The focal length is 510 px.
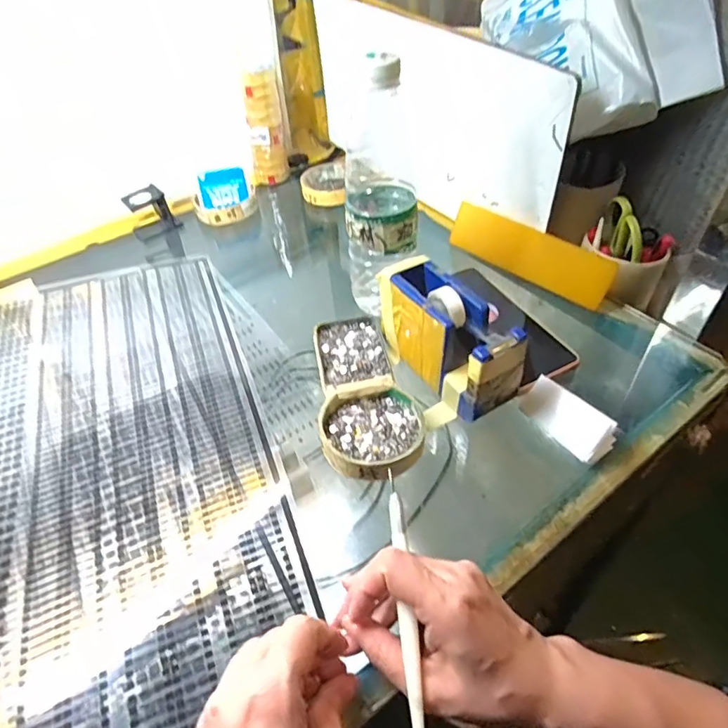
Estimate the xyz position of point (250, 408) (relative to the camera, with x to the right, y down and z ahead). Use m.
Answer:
(-0.095, 0.037, 0.430)

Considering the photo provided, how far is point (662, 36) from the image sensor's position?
446 mm

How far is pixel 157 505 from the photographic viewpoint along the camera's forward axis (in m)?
0.369

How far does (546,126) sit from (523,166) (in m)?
0.049

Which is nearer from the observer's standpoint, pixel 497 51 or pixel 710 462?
pixel 497 51

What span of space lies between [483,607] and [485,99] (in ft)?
1.579

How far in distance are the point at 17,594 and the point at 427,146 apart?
0.587 meters

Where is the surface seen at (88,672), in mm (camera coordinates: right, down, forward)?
(-158, 177, 295)

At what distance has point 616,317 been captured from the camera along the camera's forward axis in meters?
0.512

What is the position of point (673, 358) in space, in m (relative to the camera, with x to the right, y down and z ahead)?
(0.290, -0.005, 0.481)

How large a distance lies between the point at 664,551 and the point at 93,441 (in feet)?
3.484

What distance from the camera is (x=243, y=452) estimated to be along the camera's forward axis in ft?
1.302

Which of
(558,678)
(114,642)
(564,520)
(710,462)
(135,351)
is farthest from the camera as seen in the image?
(710,462)

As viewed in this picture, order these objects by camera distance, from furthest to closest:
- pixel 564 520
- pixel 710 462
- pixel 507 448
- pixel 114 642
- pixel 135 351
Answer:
pixel 710 462 > pixel 507 448 > pixel 135 351 > pixel 564 520 > pixel 114 642

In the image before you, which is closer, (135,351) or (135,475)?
(135,475)

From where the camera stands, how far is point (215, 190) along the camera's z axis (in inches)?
26.29

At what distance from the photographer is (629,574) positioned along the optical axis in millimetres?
1054

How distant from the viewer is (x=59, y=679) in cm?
29.4

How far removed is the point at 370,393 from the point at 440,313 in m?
0.088

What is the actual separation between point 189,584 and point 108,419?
173 millimetres

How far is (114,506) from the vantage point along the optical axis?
37.2 cm

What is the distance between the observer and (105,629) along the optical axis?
1.021 ft

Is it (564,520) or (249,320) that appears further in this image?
(249,320)
